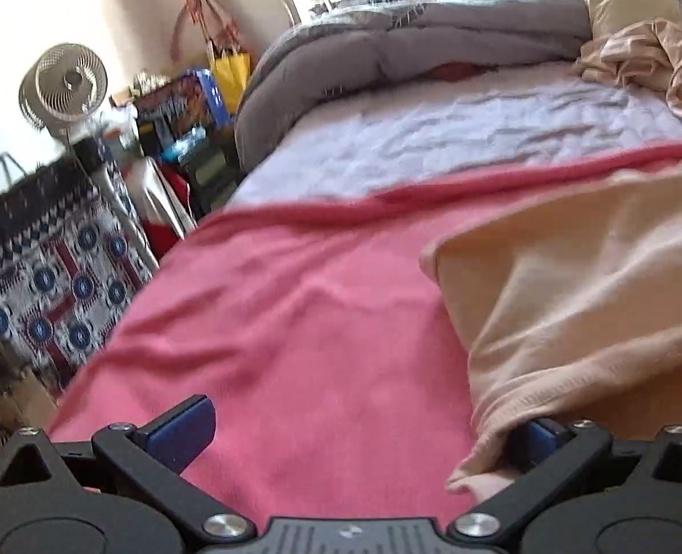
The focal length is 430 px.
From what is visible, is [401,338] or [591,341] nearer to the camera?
[591,341]

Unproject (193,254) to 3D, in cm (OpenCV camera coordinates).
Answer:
(-11.9, -1.9, 33.1)

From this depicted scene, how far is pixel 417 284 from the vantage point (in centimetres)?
22.8

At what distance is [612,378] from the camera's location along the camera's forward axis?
0.362ft

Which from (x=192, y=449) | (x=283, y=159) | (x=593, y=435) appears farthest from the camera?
(x=283, y=159)

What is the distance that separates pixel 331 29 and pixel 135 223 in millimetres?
895

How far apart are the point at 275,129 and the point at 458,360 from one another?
0.744 meters

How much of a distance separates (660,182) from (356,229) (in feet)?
0.667

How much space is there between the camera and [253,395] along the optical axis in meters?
0.186

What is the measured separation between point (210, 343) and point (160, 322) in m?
0.056

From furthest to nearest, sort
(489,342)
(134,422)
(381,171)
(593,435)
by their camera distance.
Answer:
(381,171)
(134,422)
(489,342)
(593,435)

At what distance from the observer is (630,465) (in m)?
0.072

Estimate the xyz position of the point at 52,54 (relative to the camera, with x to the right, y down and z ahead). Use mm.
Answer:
(-785, -620, 851)

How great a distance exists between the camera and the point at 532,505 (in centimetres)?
6.1

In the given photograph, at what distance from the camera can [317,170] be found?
45.8cm

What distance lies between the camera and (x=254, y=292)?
255 mm

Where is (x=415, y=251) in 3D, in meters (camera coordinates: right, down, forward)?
(0.045, -0.016, 0.256)

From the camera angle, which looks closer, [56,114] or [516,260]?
[516,260]

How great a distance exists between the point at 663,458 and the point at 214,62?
2155mm

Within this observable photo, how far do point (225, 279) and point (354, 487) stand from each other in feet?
0.581

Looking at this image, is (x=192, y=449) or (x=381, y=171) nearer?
(x=192, y=449)

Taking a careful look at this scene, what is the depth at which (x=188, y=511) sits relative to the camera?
0.204 feet

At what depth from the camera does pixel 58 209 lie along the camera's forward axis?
101.1cm
